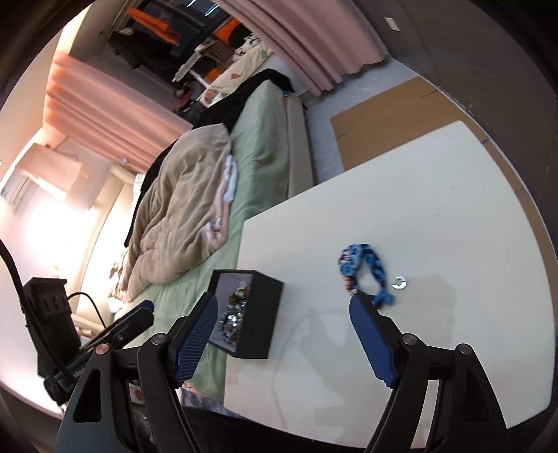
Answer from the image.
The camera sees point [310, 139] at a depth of 123 centimetres.
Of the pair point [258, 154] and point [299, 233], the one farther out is point [258, 154].
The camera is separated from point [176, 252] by 49 centimetres.
